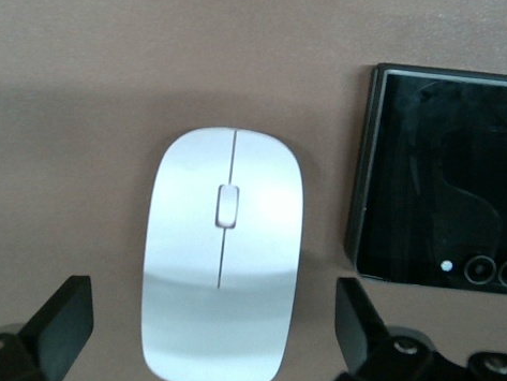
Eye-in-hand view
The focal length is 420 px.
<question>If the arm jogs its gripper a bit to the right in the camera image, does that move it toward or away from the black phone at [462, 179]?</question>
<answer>toward</answer>
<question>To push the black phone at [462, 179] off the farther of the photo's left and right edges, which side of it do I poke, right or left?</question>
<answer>right</answer>
